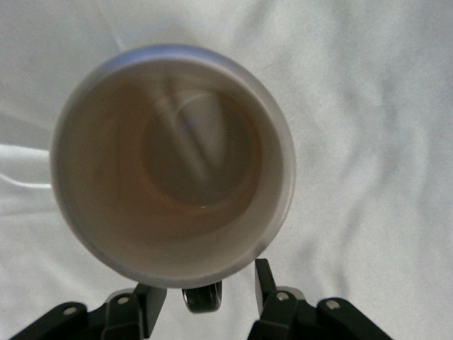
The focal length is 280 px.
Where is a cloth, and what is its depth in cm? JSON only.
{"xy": [357, 72], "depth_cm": 17.6}
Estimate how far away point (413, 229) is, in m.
0.193
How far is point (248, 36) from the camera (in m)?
0.172
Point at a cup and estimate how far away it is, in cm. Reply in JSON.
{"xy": [172, 152], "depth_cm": 17.7}
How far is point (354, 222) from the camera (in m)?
0.192
